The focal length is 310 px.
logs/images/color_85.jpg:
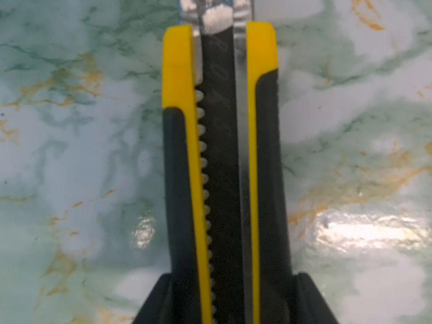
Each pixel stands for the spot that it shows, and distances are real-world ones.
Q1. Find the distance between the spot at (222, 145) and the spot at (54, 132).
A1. 2.1 inches

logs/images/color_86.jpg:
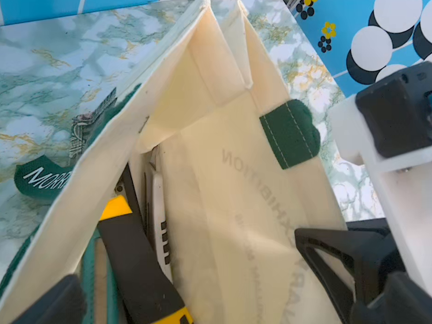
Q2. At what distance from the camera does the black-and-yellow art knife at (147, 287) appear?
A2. 11.6 inches

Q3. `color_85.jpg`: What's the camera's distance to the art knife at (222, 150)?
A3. 3.4 inches

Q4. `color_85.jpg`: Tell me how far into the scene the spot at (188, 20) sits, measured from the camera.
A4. 3.1 inches

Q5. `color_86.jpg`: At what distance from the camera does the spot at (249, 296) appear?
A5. 11.0 inches

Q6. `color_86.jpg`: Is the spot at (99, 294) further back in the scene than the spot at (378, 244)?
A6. Yep

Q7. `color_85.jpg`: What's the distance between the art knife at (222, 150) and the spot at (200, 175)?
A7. 0.4 inches

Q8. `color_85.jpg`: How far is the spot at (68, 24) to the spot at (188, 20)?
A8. 1.5 inches

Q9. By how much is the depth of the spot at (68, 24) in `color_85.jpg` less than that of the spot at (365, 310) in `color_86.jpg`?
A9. 2.1 inches

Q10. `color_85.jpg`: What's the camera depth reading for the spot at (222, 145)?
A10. 3.4 inches

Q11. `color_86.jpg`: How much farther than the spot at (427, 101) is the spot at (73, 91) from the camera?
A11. 9.1 inches

